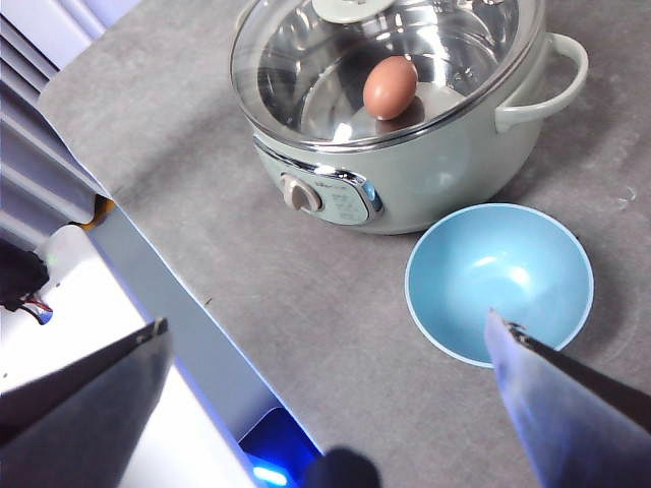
The point at (585, 390) is at a depth of 9 centimeters.
The point at (334, 201) sits 34 centimeters from the camera.
The camera depth at the point at (545, 309) is 33 centimeters.
From the viewpoint of this photo, the point at (63, 299) is 52 centimeters away.
The camera depth at the point at (59, 360) is 48 centimeters.
In camera coordinates, the point at (168, 232) has a depth of 51 centimeters.
